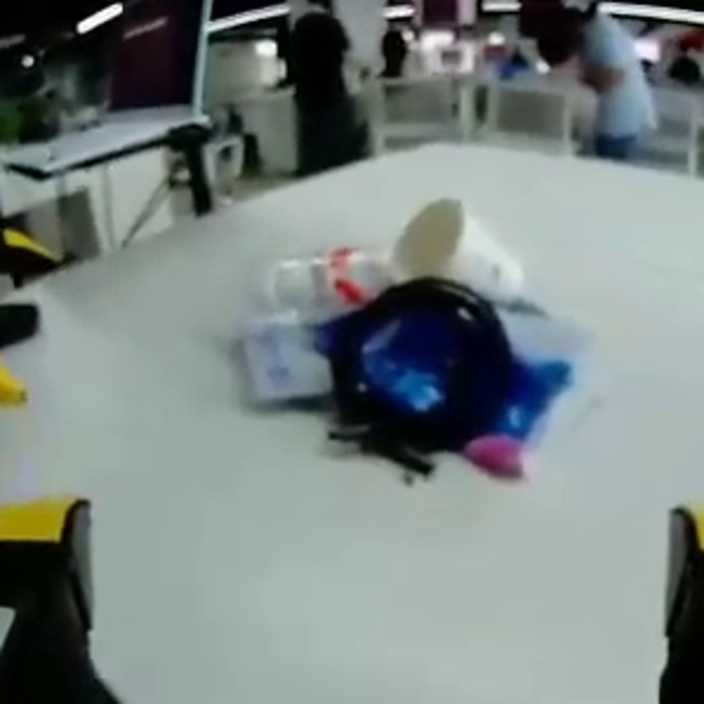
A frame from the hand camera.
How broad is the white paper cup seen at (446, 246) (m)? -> 0.046m.
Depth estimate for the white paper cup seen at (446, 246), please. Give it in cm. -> 32.9cm.
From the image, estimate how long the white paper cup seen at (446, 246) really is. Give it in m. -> 0.090m.
